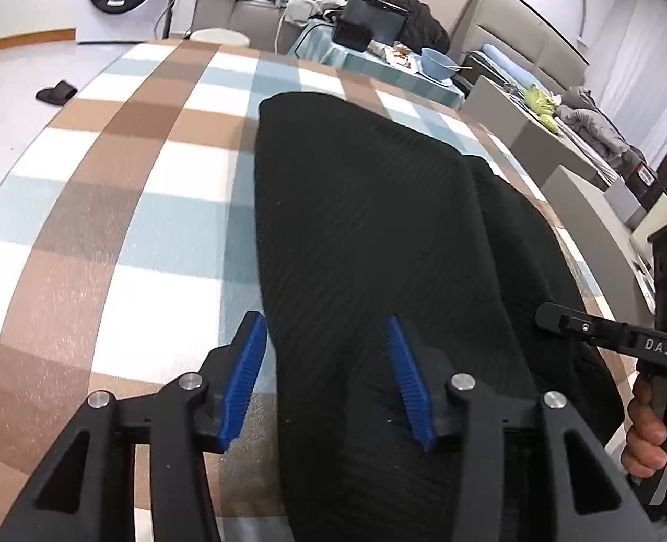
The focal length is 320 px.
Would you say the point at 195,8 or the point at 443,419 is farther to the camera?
the point at 195,8

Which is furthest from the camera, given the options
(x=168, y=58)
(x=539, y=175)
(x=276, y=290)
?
(x=539, y=175)

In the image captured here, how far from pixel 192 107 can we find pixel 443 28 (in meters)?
2.17

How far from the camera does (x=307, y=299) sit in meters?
0.17

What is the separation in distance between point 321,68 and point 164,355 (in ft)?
1.81

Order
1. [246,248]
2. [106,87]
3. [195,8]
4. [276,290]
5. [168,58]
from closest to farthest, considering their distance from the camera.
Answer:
[276,290], [246,248], [106,87], [168,58], [195,8]

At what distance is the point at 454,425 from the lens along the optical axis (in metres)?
0.07

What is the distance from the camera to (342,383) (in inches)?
5.72

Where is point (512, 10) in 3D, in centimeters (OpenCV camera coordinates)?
(188.0, -256.4, 203.9)

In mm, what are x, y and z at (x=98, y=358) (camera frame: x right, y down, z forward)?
(-133, 55, 143)

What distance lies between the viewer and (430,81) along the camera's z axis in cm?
115.6

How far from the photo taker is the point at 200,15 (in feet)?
4.45

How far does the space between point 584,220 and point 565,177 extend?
0.11m

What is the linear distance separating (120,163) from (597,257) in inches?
29.68

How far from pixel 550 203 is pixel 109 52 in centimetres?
246.3

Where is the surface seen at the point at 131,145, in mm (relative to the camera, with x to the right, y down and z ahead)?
(-190, -113, 240)

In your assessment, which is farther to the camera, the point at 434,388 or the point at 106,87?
the point at 106,87

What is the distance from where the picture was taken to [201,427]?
6.5cm

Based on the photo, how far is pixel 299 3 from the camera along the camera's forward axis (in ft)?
4.42

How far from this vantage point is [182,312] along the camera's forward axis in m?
0.18

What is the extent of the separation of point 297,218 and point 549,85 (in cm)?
419.9

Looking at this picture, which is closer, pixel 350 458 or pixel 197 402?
pixel 197 402

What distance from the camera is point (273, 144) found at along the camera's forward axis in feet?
0.75
